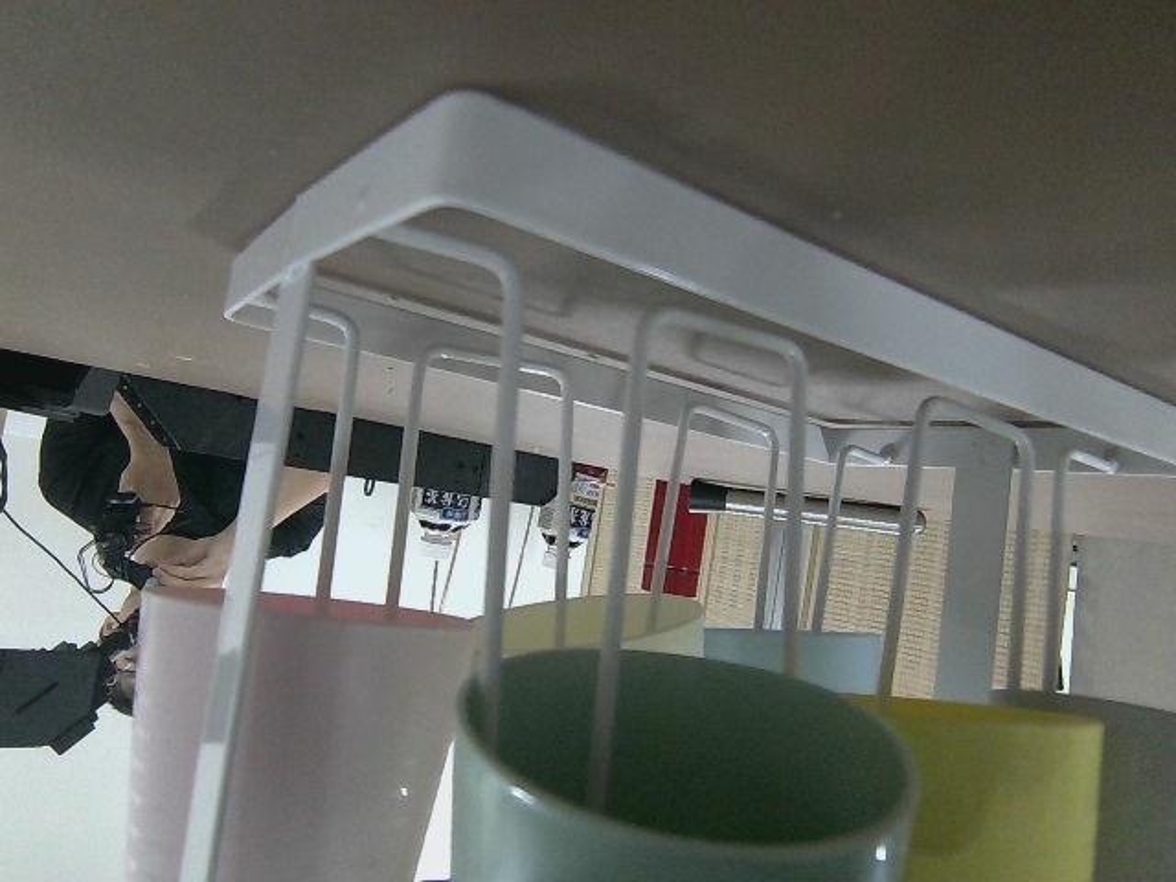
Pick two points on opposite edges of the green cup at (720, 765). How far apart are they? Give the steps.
Physical size: about 6.9 cm
Opposite edges: (456, 765), (912, 765)
Apparent size = 912 - 456 = 456 px
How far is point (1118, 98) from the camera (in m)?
0.09
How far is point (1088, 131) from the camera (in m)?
0.09
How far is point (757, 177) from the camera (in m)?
0.12
